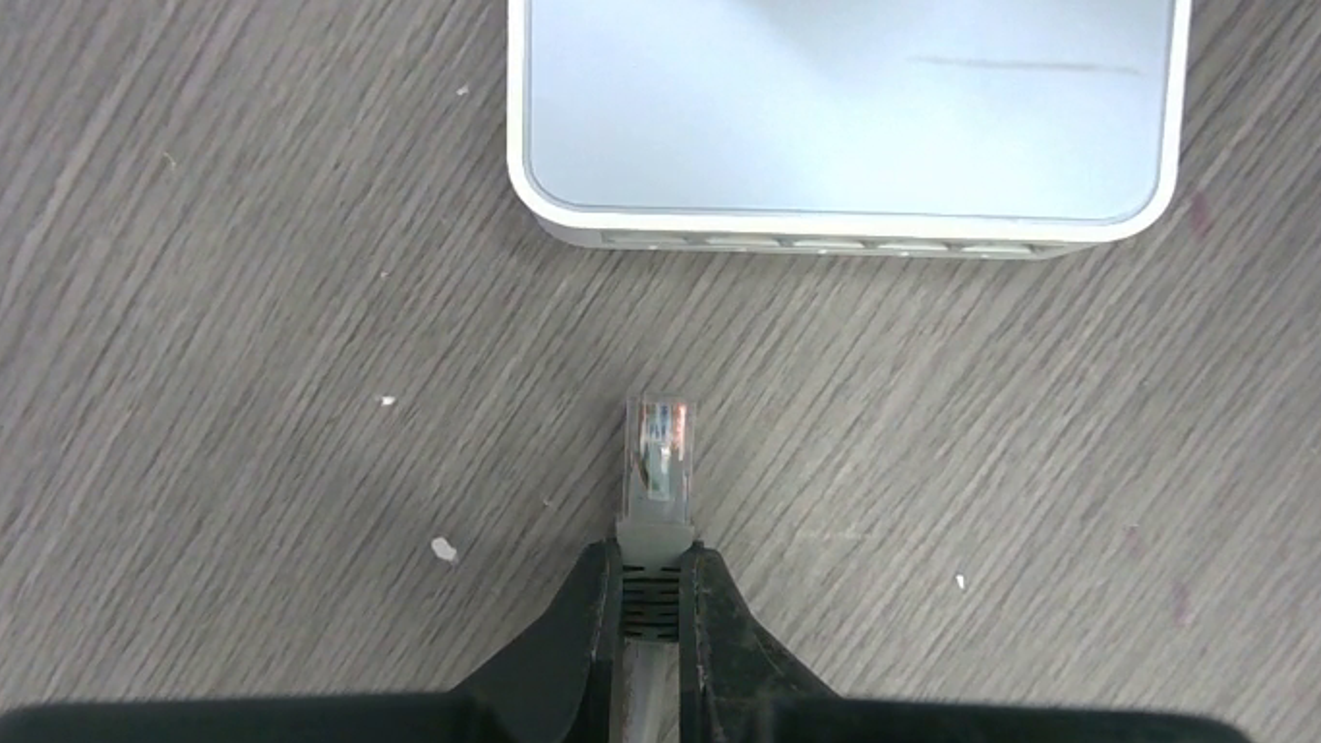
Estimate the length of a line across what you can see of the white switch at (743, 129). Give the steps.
Real size ≈ 10.2 cm
Opposite edges: (507, 129), (1180, 129)
Size in the image = 1180 − 507 = 673 px
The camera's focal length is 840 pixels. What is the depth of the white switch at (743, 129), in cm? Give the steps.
Depth = focal length × real size / size in the image = 840 × 10.2 / 673 = 12.7 cm
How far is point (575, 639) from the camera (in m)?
0.099
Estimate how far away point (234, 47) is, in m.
0.144
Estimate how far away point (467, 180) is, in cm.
14.8
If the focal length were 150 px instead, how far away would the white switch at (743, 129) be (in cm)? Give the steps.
Depth = focal length × real size / size in the image = 150 × 10.2 / 673 = 2.3 cm
